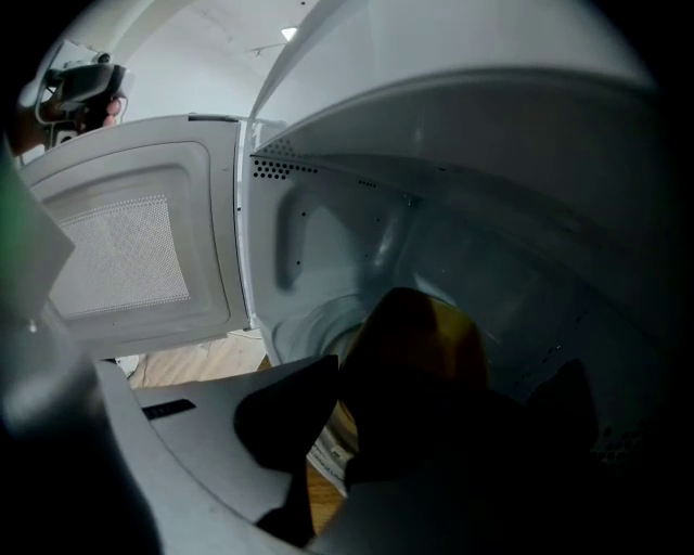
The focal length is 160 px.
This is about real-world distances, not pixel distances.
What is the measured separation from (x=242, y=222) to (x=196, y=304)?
10.5 centimetres

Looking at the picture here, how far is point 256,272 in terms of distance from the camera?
151 millimetres

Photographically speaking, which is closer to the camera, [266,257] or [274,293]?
[266,257]

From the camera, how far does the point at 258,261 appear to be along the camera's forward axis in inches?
5.76

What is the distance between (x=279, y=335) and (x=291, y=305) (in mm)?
40

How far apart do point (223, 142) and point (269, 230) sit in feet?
0.264

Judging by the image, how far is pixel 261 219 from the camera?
12.7 centimetres

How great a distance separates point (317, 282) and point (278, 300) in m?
0.054

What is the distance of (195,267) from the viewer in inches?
4.77

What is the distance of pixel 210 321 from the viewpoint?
154 millimetres

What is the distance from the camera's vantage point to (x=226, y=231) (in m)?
0.121

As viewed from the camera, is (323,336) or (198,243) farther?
(323,336)

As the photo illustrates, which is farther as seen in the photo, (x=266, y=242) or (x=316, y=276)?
(x=316, y=276)

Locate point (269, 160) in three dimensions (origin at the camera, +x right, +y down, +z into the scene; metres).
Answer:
(-0.061, -0.089, 0.104)

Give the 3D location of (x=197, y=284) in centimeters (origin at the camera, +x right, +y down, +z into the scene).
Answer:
(-15.0, 0.9, 13.0)

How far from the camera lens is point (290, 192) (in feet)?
0.419

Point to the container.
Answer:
(434,336)

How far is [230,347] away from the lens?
890 millimetres
